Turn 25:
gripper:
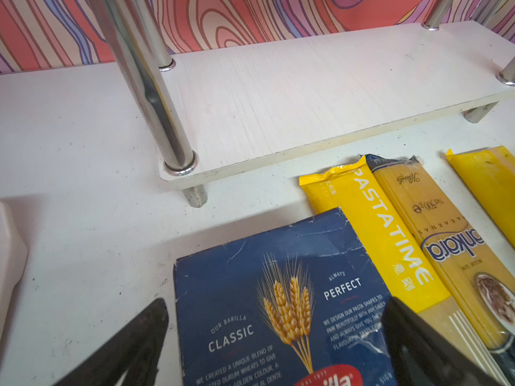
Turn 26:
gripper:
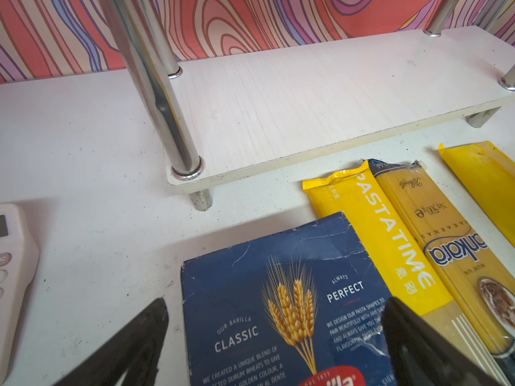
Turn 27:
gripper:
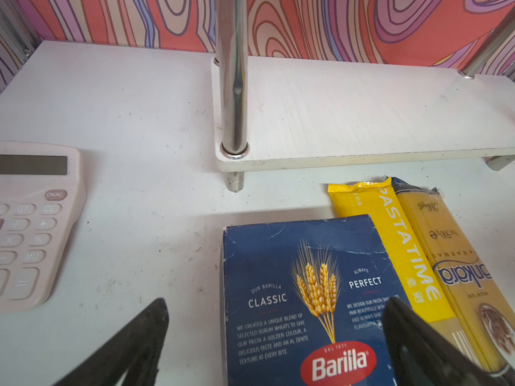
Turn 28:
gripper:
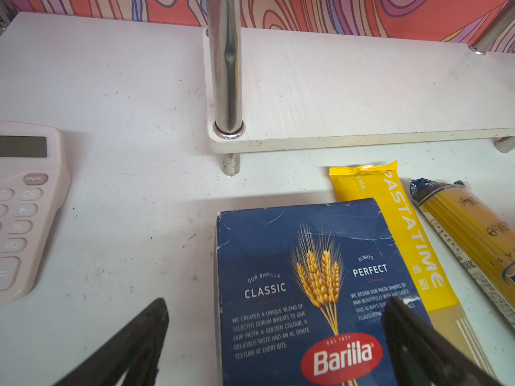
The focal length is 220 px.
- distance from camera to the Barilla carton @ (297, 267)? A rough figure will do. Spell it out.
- fifteen centimetres
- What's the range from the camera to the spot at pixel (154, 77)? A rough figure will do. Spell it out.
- thirty-four centimetres
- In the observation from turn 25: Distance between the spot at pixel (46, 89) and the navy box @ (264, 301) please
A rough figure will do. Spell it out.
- forty-six centimetres
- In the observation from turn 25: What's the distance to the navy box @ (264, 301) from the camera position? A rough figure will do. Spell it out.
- fifteen centimetres
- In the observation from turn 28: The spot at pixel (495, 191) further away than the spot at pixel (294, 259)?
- yes
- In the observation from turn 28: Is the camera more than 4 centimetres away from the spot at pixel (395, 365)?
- yes
